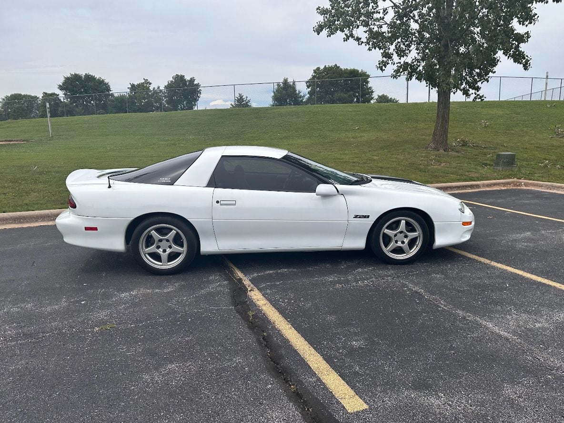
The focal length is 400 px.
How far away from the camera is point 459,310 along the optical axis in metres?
3.40

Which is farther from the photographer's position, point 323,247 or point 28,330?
point 323,247

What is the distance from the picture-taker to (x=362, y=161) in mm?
12853

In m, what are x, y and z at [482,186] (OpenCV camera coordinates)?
(5.00, -0.61, 9.92)

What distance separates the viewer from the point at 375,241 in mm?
4440

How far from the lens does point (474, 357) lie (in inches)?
107

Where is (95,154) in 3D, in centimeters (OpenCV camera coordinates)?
(-746, -227, 1626)

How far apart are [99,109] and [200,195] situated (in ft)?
126

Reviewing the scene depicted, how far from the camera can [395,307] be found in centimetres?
347

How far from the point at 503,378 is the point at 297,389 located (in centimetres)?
130

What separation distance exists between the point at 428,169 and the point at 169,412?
35.7 ft

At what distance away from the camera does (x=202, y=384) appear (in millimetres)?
2511

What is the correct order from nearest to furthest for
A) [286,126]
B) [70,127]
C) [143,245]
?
[143,245], [286,126], [70,127]

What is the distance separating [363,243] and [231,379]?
7.78 ft

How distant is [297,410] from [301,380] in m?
0.26

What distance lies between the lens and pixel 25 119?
124ft

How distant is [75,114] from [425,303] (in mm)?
41760

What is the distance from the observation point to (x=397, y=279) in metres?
4.10

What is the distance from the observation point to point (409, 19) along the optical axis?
1392 cm

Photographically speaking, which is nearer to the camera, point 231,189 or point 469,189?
point 231,189

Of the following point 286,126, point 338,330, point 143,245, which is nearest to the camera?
point 338,330

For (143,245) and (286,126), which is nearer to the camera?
(143,245)

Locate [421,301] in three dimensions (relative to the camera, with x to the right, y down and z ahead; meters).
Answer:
(1.26, 0.81, 3.59)
